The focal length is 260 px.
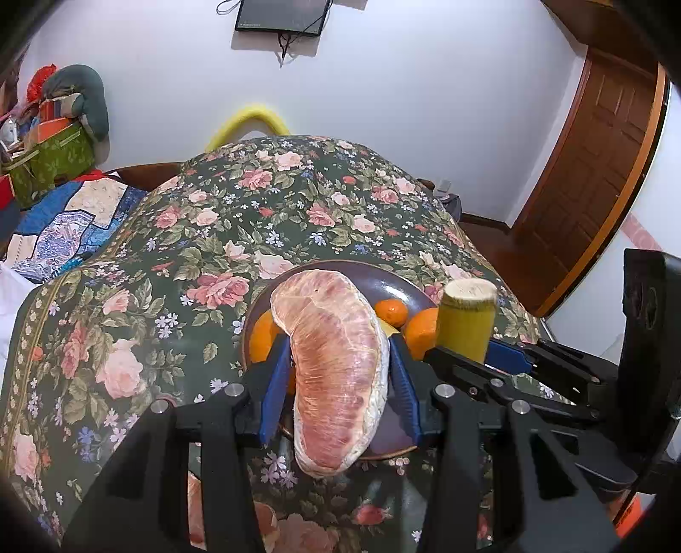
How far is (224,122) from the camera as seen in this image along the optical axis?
3.503 ft

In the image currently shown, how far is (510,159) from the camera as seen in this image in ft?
5.06

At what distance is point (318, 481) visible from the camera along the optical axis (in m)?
0.14

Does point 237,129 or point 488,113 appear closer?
point 237,129

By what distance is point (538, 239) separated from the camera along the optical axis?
1664 millimetres

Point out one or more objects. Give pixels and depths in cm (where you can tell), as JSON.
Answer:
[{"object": "dark plate", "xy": [383, 282], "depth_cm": 27.3}, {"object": "floral cloth", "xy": [255, 221], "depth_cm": 34.8}, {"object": "wooden door", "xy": [596, 179]}, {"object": "large pink pomelo segment", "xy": [336, 362], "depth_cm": 10.2}]

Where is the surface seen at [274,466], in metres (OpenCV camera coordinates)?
(-0.045, 0.129, 0.137)

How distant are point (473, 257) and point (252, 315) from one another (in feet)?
1.32

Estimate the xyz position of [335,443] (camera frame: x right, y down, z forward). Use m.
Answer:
(-0.002, 0.064, 0.085)

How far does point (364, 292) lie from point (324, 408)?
17.5 cm

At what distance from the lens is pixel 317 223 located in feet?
1.27

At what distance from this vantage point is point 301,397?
103mm

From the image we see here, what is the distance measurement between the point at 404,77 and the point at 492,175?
1033 mm

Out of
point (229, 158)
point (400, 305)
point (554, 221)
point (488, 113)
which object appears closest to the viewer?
point (400, 305)

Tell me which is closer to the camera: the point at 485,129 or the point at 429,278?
the point at 429,278

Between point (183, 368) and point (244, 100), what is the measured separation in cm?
130.9

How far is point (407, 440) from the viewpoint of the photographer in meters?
0.15

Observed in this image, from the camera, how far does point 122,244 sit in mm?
310
